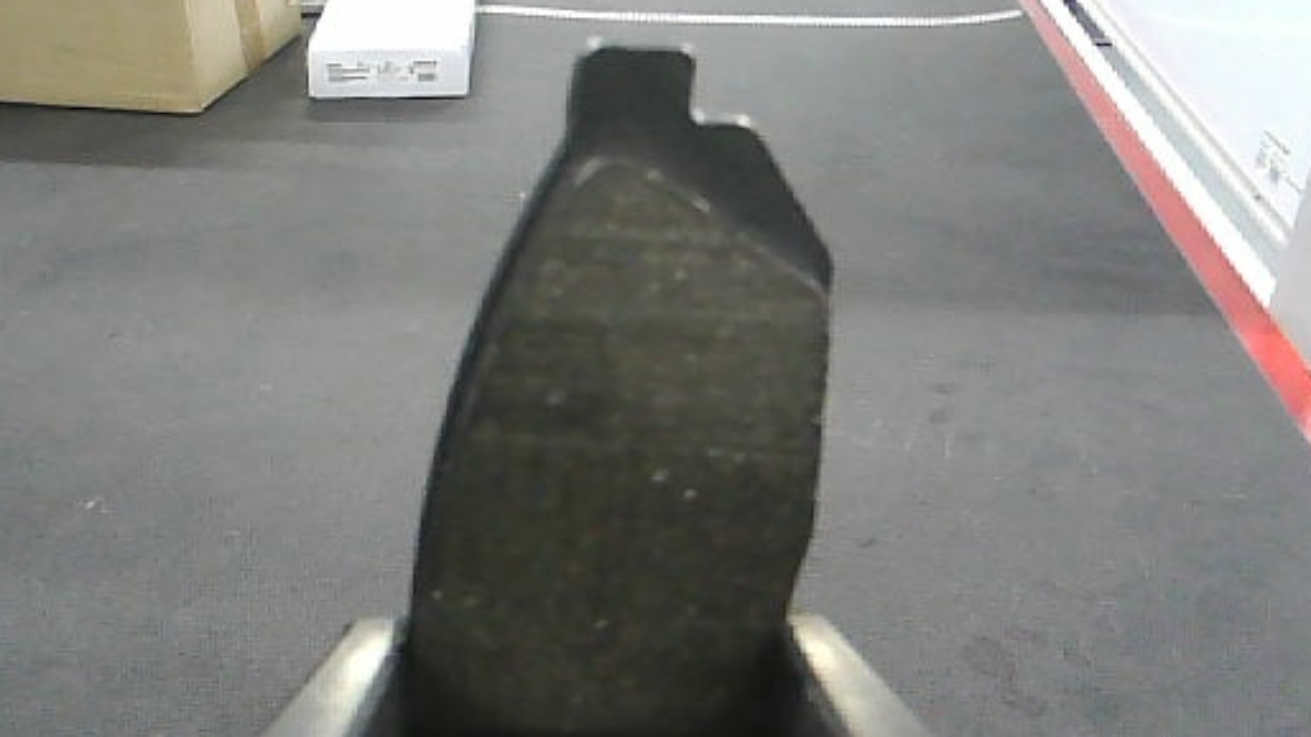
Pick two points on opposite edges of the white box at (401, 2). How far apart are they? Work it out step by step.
Real size ≈ 13.8 cm
Edges: (327, 2), (475, 2)
Size in pixels = 475 - 327 = 148 px
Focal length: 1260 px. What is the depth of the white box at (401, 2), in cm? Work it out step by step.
Distance = focal length × real size / size in pixels = 1260 × 13.8 / 148 = 117.5 cm
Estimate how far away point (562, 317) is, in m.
0.113
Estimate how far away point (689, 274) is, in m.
0.113
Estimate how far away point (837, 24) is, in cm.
128.9
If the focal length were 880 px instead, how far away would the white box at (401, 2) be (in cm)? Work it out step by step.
Distance = focal length × real size / size in pixels = 880 × 13.8 / 148 = 82.1 cm
